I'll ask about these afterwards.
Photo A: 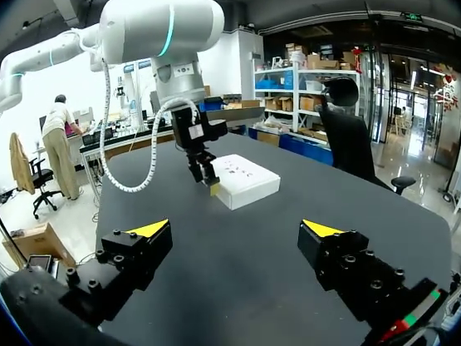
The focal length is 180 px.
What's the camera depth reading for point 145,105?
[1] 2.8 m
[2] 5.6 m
1

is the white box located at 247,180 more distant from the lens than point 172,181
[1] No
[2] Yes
1

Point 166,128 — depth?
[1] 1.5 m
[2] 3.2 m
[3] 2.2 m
1

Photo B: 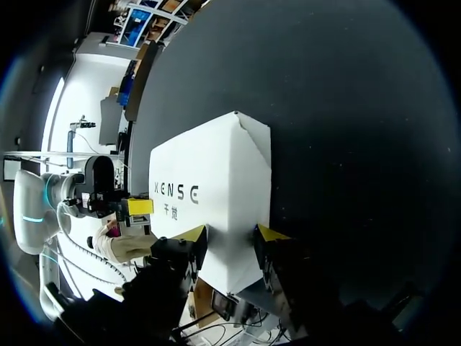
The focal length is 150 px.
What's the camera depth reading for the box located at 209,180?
0.1 m.

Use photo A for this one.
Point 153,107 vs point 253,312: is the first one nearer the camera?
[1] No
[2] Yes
1

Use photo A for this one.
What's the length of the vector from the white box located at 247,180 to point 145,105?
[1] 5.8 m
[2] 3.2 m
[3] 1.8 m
2

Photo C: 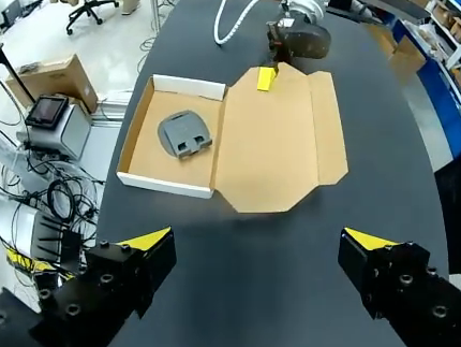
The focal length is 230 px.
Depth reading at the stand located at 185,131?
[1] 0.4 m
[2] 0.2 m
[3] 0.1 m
1

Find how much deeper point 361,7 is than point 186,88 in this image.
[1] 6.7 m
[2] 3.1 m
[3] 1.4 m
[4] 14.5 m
3

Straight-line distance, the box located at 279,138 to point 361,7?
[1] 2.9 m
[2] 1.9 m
1

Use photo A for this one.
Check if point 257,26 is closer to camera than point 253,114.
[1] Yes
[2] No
2

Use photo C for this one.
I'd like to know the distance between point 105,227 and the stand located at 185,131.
0.2 m.

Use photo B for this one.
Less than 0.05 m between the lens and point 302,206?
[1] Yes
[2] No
2

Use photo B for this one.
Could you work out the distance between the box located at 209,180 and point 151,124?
0.4 m.

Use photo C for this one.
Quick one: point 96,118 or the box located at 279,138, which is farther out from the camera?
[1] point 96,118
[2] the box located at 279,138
1

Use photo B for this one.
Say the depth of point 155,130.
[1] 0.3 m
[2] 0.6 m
1

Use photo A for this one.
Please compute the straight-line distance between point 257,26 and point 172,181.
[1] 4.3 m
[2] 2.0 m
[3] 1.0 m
1

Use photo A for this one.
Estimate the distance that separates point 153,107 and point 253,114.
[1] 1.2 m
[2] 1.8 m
2

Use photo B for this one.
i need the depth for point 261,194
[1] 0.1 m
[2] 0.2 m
1

